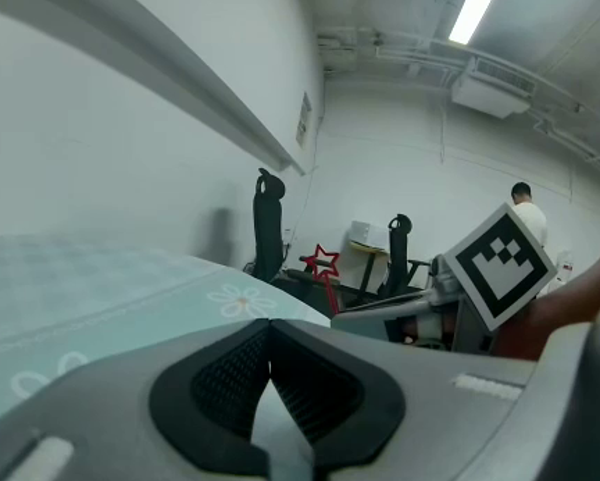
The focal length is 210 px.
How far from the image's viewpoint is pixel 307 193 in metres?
2.871

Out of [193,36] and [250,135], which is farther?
[250,135]

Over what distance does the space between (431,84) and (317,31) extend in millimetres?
1758

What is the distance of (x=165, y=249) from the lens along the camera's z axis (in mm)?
918

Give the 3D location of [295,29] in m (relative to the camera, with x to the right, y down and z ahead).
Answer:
(0.030, -1.742, 1.260)

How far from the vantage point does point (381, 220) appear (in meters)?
2.700

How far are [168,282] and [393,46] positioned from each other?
3.156 m

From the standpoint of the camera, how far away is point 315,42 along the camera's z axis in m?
1.850

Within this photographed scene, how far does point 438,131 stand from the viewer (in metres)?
2.428

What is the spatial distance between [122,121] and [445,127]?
134.93 inches

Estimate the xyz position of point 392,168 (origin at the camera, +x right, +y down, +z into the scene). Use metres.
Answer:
(1.239, -0.915, 2.611)

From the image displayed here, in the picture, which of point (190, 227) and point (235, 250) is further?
point (235, 250)

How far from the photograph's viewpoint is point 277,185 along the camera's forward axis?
4.199 feet

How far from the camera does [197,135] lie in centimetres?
90.4

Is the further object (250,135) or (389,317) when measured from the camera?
(250,135)

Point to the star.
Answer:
(321,260)

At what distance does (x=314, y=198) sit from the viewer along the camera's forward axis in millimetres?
2856

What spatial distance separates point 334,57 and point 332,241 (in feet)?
8.134
